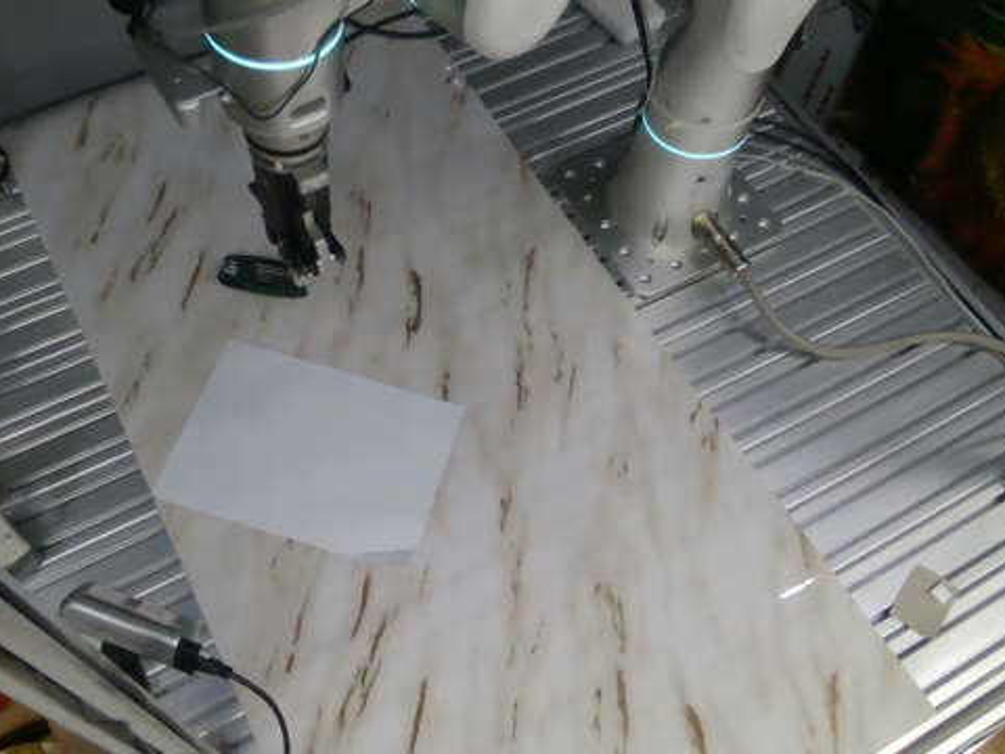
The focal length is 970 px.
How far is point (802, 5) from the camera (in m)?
0.921
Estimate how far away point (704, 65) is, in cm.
97.9
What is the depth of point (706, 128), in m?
1.046
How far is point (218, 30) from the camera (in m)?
0.664
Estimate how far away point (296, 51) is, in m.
0.671
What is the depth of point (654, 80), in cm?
105.8
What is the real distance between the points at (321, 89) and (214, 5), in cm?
10.2
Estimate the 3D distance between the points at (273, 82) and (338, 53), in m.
0.061
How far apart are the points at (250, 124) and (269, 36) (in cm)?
9.3
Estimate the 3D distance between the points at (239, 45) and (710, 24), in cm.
49.6
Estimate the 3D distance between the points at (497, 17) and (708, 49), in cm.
41.5
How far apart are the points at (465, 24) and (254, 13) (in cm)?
14.0
